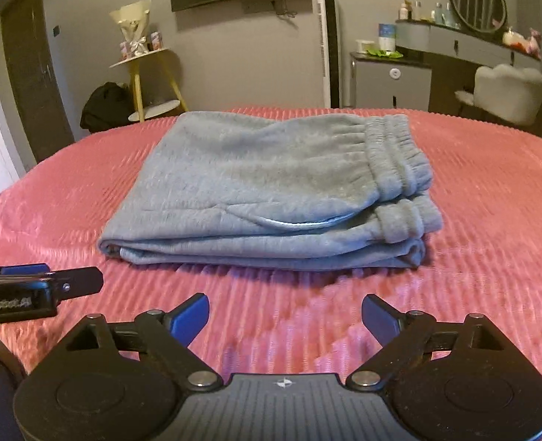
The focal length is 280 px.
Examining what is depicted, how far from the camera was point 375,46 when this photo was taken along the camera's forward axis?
1338 millimetres

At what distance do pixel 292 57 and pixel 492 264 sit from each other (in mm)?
1813

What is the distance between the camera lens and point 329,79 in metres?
1.410

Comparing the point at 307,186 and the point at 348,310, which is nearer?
the point at 348,310

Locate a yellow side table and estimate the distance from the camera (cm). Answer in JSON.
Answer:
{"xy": [148, 77], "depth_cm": 177.0}

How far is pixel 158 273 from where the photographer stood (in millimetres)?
236

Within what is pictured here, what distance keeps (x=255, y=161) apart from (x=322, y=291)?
0.157 metres

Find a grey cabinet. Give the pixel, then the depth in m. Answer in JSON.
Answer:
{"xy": [392, 81], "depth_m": 1.179}

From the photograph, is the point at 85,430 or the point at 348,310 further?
the point at 348,310

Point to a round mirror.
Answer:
(477, 3)

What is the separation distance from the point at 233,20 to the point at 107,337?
199.3cm

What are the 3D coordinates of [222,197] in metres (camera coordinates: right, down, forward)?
(-0.039, -0.019, 0.224)

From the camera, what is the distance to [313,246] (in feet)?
0.622

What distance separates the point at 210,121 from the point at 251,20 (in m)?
1.650

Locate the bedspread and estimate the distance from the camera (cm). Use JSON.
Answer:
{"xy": [503, 210], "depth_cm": 25.2}

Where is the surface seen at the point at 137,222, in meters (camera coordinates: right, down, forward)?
(-0.120, 0.001, 0.228)

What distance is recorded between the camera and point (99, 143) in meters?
0.599

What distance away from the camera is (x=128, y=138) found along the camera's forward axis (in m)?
0.564

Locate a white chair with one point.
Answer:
(510, 92)

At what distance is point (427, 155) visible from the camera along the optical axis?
361 millimetres

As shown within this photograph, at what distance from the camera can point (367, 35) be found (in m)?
1.332

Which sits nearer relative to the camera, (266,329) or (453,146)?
(266,329)
